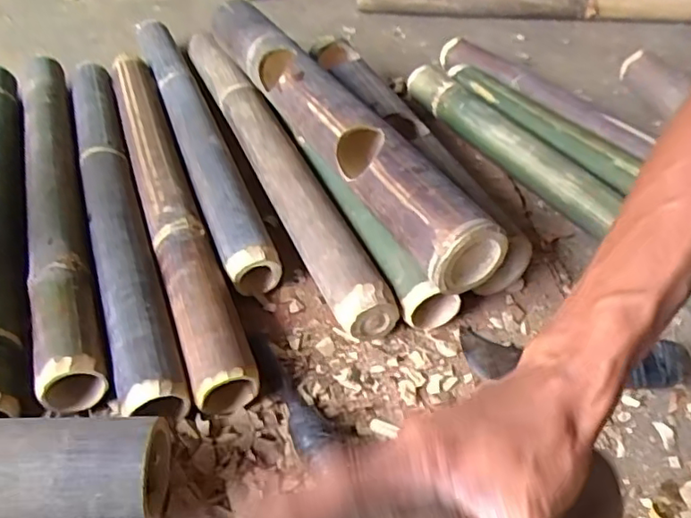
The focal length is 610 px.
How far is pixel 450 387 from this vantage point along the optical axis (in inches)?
22.69

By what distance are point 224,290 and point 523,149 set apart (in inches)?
15.60

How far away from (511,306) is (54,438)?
1.440ft

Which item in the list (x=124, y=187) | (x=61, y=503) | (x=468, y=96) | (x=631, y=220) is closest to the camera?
(x=631, y=220)

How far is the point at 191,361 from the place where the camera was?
1.749 ft

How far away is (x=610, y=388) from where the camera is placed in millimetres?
273

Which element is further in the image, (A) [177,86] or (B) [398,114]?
(A) [177,86]

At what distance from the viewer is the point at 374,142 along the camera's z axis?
67.0cm

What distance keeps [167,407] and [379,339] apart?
207 mm

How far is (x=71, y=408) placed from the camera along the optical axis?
0.540 m

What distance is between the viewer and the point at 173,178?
71.0cm

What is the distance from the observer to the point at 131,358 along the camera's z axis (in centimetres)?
52.9

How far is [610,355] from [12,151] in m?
0.763

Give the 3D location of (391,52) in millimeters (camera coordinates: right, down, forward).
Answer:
(79, -354, 1050)

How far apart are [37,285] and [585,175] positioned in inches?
23.61

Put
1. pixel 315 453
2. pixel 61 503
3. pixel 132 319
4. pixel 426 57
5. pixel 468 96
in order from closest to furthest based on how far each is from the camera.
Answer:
pixel 61 503, pixel 315 453, pixel 132 319, pixel 468 96, pixel 426 57

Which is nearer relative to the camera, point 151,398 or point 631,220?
point 631,220

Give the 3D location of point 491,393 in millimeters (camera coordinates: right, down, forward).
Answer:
(69, 64, 292)

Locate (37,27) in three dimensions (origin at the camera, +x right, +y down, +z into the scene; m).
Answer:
(-0.591, -0.445, 1.176)

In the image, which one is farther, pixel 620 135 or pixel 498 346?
pixel 620 135

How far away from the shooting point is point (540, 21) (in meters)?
1.059

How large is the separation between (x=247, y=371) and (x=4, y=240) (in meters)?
0.323

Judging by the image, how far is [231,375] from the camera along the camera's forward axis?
1.696 feet
